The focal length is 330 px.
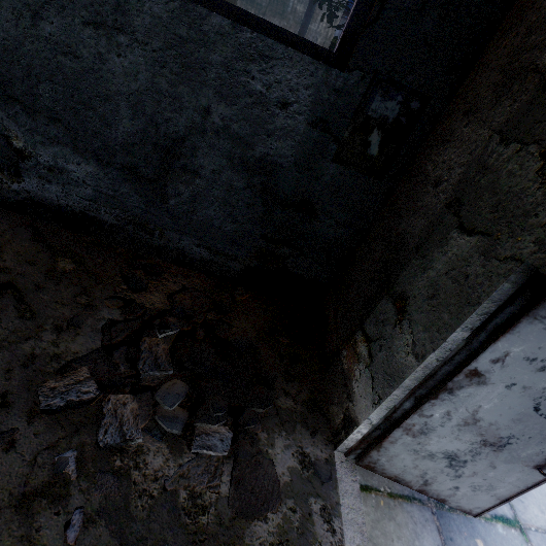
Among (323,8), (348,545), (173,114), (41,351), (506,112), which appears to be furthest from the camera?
(323,8)

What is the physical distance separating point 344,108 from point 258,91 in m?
0.81

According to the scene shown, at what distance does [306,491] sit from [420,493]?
4.04 feet

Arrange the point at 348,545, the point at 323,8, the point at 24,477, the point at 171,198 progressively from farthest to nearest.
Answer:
the point at 323,8, the point at 171,198, the point at 348,545, the point at 24,477

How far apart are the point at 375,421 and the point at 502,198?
6.17 feet

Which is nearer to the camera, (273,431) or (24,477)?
(24,477)

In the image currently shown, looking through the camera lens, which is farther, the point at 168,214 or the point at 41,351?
the point at 168,214

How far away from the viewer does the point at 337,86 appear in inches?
113

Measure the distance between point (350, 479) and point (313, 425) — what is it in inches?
19.5

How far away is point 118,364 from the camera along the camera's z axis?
2.82 meters

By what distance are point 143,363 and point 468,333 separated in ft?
8.08

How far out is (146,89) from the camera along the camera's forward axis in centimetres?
292

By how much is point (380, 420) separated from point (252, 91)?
3.01 metres

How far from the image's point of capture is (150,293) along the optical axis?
3.57m

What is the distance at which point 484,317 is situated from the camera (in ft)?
6.65

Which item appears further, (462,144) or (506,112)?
(462,144)

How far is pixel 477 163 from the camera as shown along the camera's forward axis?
2.37 meters

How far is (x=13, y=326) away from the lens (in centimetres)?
272

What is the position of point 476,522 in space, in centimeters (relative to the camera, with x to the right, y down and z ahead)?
(184, 225, 313)

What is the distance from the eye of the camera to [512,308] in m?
1.94

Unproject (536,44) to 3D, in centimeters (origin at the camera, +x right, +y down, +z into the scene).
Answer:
(176, -153, 217)

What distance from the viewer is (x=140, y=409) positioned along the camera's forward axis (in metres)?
2.61

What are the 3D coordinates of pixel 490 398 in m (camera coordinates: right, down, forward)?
(1.46, 0.83, 2.29)
